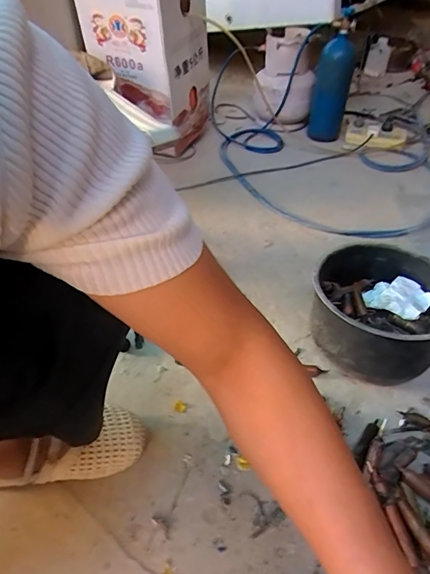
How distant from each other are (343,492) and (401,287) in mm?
539

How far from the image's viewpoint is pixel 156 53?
1.009 metres

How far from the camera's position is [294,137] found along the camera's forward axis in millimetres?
1316

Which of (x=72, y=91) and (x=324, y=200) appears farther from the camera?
(x=324, y=200)

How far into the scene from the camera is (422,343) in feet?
1.917

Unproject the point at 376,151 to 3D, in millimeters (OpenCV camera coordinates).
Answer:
(521, -438, 1352)

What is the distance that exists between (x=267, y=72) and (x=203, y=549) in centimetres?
126.4

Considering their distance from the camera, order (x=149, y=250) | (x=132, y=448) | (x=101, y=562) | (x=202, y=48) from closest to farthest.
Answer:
(x=149, y=250)
(x=101, y=562)
(x=132, y=448)
(x=202, y=48)

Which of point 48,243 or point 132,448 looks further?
point 132,448

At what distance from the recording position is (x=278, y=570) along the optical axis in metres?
0.507

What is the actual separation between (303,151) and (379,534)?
1.175 meters

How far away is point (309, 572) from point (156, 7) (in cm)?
109.0

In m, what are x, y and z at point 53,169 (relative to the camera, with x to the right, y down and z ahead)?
(-0.077, -0.056, 0.199)

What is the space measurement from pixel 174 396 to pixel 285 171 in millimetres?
825

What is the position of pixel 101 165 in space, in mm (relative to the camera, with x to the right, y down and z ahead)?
(-58, -62, 214)

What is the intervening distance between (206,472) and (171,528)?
0.273 ft

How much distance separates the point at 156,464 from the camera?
592mm

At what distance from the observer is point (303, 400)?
292 millimetres

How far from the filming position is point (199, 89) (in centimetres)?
120.9

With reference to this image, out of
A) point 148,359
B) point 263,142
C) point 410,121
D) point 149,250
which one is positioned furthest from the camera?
point 410,121

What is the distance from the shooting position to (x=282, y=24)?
134.3 centimetres

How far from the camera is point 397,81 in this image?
1.744m

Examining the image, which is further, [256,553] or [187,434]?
[187,434]
